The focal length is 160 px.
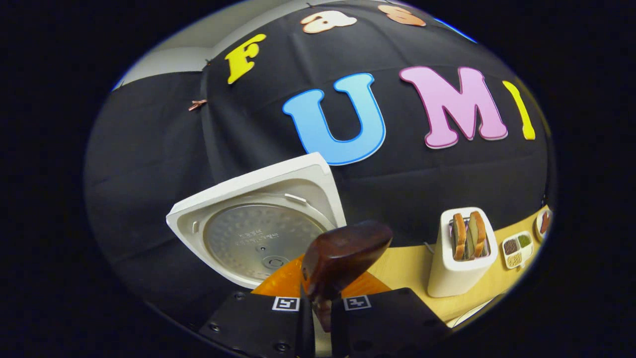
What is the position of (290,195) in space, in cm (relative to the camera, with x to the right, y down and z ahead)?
(-2.9, 1.4, 15.8)

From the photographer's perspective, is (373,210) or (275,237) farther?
(373,210)

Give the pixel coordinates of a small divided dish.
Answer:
[516, 246]

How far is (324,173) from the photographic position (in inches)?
5.90

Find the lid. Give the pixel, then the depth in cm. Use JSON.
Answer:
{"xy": [258, 233], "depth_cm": 17.8}

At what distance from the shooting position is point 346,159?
0.481 meters

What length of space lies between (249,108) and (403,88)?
0.554 meters

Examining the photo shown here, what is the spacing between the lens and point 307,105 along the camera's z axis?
1.506 feet

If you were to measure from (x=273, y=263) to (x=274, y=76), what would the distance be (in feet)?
2.060

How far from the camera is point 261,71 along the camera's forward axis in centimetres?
43.0

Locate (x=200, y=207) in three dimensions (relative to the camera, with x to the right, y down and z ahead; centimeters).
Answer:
(-13.2, 3.0, 13.7)

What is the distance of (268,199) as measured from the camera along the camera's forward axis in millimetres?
159

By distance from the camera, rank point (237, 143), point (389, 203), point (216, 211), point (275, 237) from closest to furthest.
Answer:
point (216, 211) < point (275, 237) < point (389, 203) < point (237, 143)

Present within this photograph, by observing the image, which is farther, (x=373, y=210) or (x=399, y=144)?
(x=373, y=210)

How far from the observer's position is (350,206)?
0.529 m

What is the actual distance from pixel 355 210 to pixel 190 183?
2.764 ft

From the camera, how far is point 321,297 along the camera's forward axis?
0.073 m

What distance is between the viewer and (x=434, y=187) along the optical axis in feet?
1.328

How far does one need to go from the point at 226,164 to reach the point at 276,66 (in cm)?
53.0

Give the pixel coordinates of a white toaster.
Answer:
(462, 248)
